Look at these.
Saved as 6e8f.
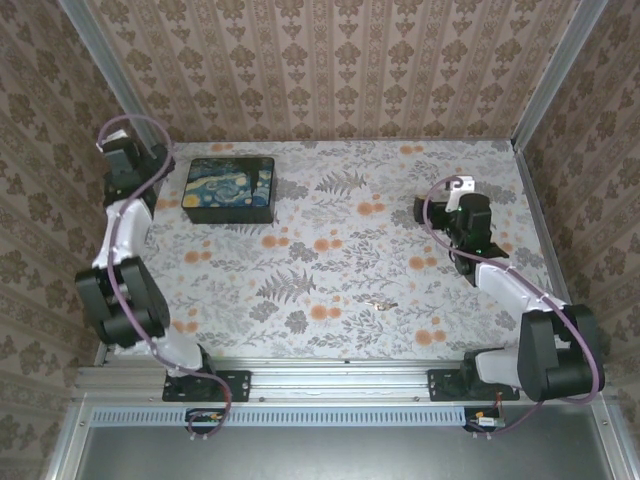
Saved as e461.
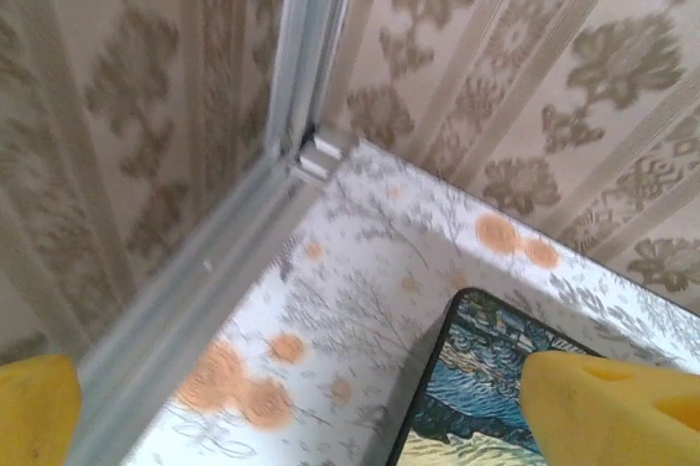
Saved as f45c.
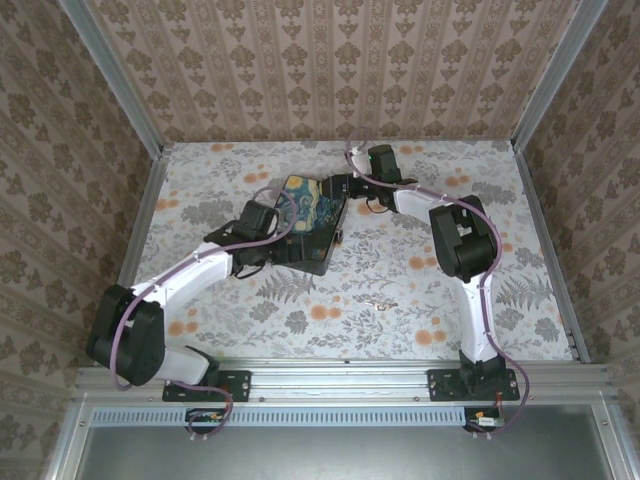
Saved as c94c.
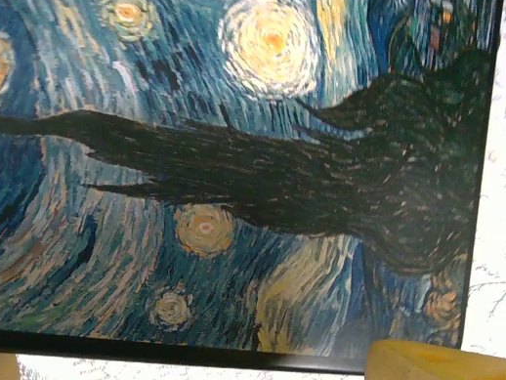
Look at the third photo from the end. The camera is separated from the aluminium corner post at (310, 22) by 0.38 m.
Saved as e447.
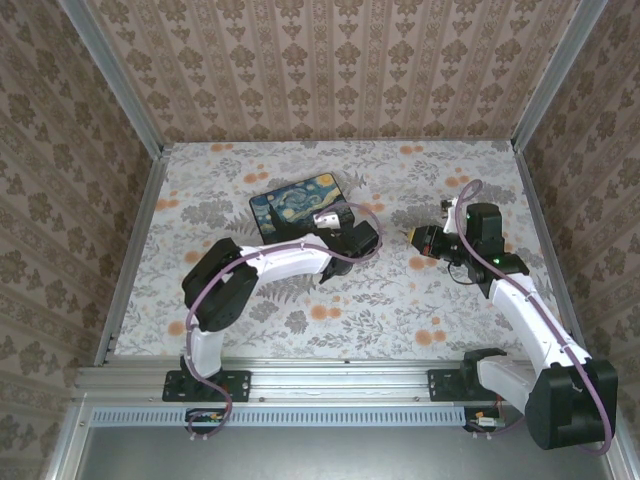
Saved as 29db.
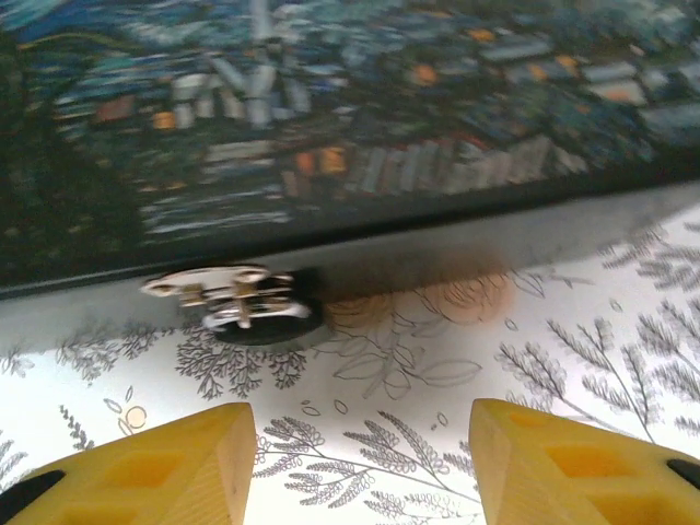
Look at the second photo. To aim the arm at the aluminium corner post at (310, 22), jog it 0.00 m left and 0.03 m up.
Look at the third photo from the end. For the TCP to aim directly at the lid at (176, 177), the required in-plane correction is 0.01 m left and 0.04 m up.
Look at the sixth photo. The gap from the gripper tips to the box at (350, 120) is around 0.06 m.
